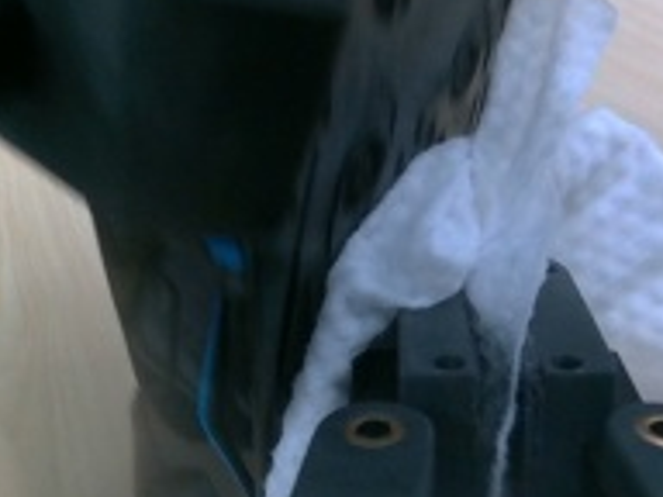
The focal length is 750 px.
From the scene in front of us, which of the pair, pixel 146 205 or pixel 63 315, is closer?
pixel 146 205

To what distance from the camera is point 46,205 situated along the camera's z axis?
350 mm

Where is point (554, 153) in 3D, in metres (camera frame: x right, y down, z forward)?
(0.029, -0.012, 0.094)

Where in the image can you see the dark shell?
[374,60]

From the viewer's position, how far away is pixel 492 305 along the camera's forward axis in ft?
0.29

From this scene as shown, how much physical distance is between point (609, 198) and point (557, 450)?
3.8 cm

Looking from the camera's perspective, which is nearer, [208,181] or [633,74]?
[208,181]

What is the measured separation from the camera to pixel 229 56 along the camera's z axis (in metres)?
0.05

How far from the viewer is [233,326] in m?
0.10

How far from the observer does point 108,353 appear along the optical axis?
264mm

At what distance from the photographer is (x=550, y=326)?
3.13 inches

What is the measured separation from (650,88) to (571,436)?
24.4 cm

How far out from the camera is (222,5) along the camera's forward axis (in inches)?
1.76

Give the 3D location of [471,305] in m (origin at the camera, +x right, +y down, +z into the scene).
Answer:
(0.017, 0.007, 0.090)

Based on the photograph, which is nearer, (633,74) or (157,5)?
(157,5)

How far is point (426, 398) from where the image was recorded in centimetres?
7.4

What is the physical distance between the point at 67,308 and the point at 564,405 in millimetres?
250

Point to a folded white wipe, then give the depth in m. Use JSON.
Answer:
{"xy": [616, 229], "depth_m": 0.095}
